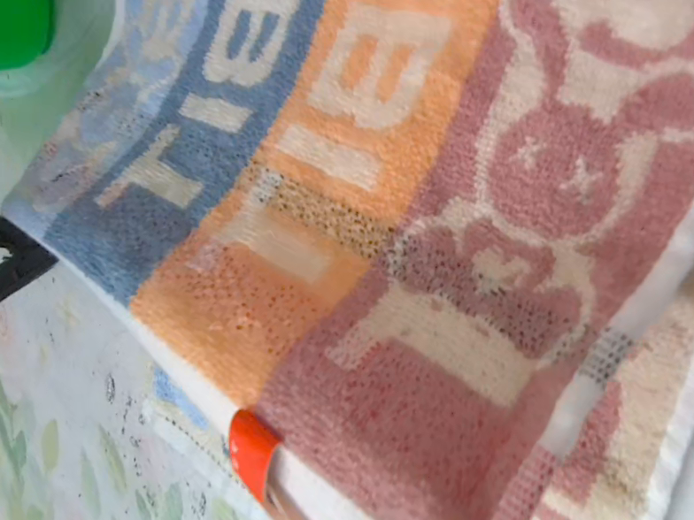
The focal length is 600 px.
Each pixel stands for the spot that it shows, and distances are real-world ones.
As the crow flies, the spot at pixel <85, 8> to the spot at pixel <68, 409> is 9.4 inches.
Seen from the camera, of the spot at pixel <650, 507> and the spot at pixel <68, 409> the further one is the spot at pixel <68, 409>.
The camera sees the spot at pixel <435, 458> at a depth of 4.5 inches.
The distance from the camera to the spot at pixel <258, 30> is 8.1 inches.
